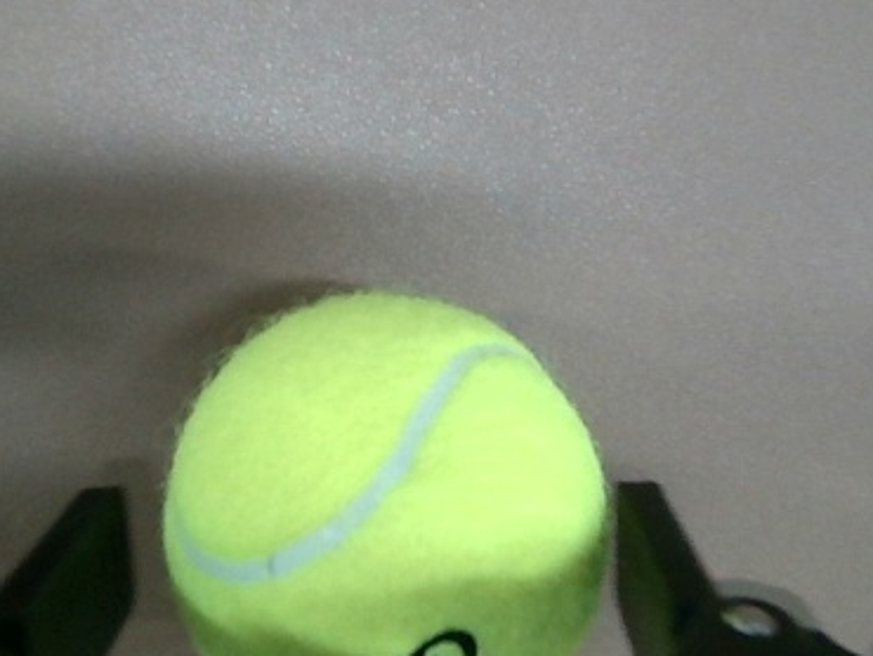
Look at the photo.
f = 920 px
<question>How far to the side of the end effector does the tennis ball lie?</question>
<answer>4 mm to the right</answer>
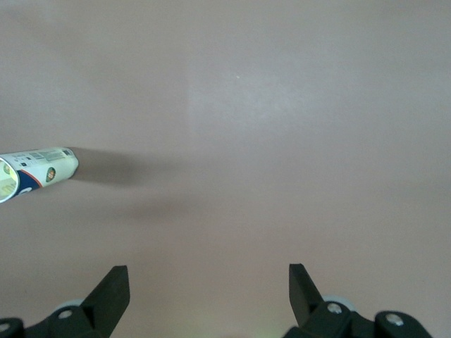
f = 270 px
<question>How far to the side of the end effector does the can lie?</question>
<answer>306 mm to the left</answer>
